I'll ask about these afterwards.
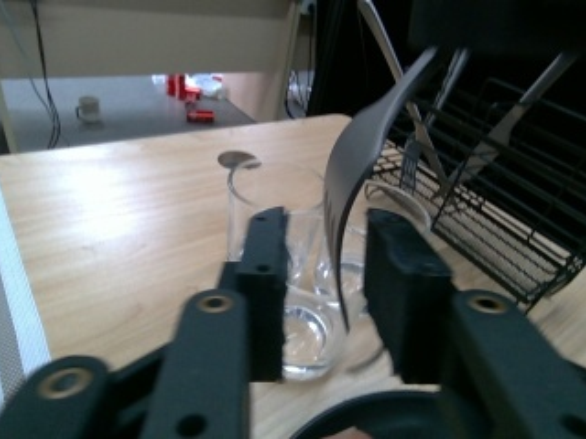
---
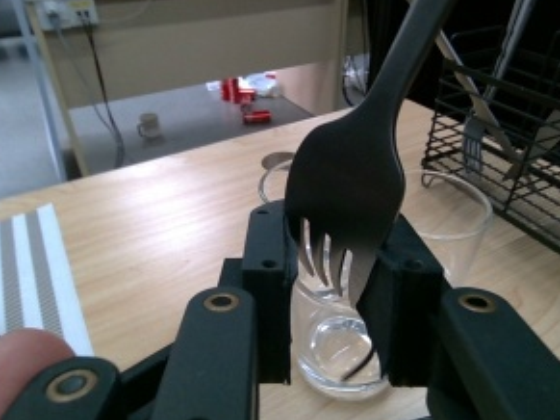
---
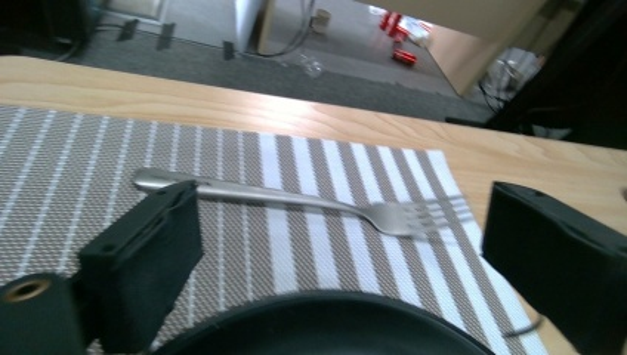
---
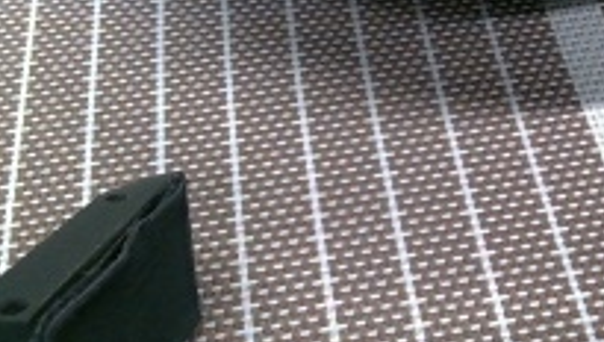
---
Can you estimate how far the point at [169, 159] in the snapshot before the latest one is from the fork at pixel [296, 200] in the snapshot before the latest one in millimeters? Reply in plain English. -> distance from the fork at pixel [296, 200] in the snapshot before the latest one to the point at [169, 159] in the snapshot before the latest one is roughly 75 mm
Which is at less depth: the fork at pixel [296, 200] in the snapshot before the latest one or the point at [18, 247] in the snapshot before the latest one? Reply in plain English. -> Of the fork at pixel [296, 200] in the snapshot before the latest one and the point at [18, 247] in the snapshot before the latest one, the shallower in depth is the point at [18, 247] in the snapshot before the latest one.
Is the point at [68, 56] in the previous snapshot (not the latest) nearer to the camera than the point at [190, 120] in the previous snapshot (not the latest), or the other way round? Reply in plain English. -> Of the point at [190, 120] in the previous snapshot (not the latest) and the point at [68, 56] in the previous snapshot (not the latest), the camera is closer to the point at [190, 120] in the previous snapshot (not the latest).
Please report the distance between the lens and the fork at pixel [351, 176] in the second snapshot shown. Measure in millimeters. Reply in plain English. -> The distance between the lens and the fork at pixel [351, 176] in the second snapshot shown is 89 mm.
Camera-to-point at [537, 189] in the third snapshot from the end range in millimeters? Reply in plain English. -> The distance between the lens and the point at [537, 189] in the third snapshot from the end is 391 mm.
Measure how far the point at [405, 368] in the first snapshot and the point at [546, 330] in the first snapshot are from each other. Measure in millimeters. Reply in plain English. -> The distance separating the point at [405, 368] in the first snapshot and the point at [546, 330] in the first snapshot is roughly 326 mm.
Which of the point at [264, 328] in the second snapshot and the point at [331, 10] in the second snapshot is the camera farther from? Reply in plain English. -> Of the two, the point at [264, 328] in the second snapshot and the point at [331, 10] in the second snapshot, the farther is the point at [331, 10] in the second snapshot.
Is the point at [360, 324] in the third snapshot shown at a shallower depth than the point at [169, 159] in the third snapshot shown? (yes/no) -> Yes
